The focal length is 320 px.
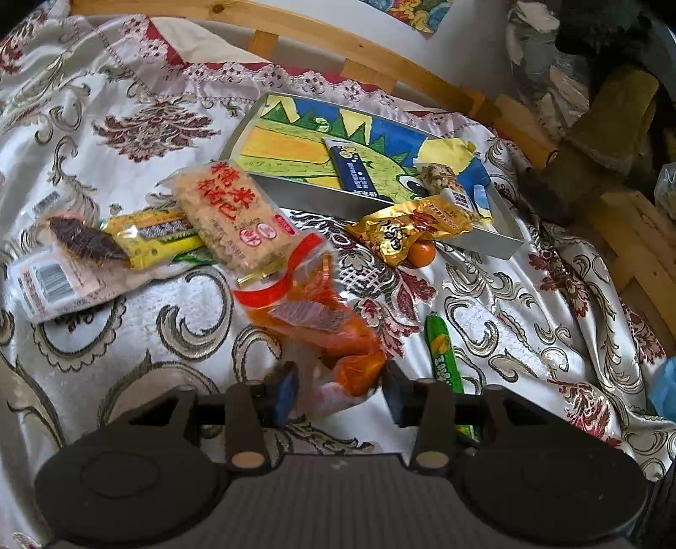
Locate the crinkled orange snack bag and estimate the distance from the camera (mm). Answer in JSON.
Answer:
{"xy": [313, 321], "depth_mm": 149}

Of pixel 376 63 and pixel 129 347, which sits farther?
pixel 376 63

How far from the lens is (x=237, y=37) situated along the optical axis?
1.312 ft

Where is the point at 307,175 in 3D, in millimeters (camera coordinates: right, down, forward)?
(-38, -133, 335)

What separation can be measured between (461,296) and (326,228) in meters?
0.14

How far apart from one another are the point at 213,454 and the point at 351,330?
0.09 m

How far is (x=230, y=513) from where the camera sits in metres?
0.04

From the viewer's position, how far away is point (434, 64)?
1.850 ft

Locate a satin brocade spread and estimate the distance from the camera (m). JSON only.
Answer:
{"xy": [140, 359], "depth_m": 0.127}

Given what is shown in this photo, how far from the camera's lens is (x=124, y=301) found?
5.59 inches

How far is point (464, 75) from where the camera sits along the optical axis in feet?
1.93

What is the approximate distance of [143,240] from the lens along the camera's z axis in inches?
6.75

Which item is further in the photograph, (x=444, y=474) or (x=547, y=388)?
(x=547, y=388)

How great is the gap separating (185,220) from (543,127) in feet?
2.16

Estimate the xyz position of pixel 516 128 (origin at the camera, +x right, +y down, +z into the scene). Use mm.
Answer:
(399, -375, 557)

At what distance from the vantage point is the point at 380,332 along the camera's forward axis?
21.4 centimetres

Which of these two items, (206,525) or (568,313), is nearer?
(206,525)

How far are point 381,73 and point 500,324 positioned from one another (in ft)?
1.77

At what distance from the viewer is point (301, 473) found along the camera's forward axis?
56mm

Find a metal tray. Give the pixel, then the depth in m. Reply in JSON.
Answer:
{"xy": [380, 203], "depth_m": 0.284}
